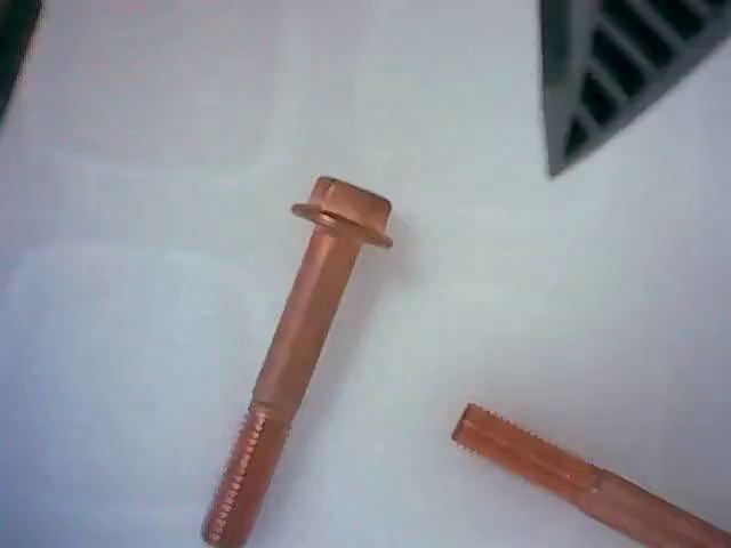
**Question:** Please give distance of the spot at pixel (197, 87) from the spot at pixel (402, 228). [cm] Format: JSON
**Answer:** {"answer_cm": 10.1}

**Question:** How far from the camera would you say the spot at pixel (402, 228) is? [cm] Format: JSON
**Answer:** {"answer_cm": 21.2}

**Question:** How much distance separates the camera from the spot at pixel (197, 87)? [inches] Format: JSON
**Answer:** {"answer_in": 8.3}

